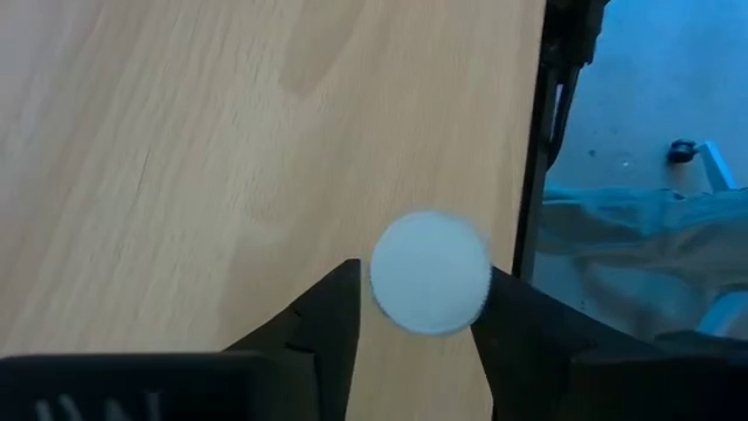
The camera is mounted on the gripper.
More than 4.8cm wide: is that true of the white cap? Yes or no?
No
